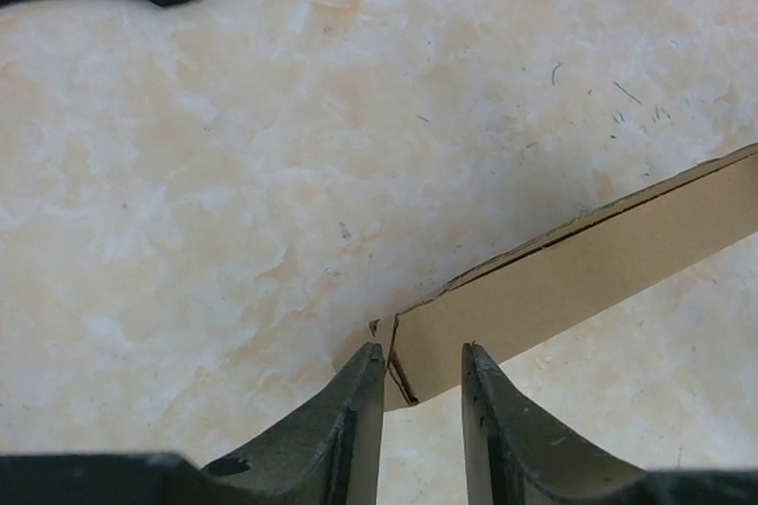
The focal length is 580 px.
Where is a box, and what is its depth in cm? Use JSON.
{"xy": [587, 265], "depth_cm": 20.9}
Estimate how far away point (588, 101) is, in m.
0.393
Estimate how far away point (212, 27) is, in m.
0.343
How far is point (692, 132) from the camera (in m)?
0.408
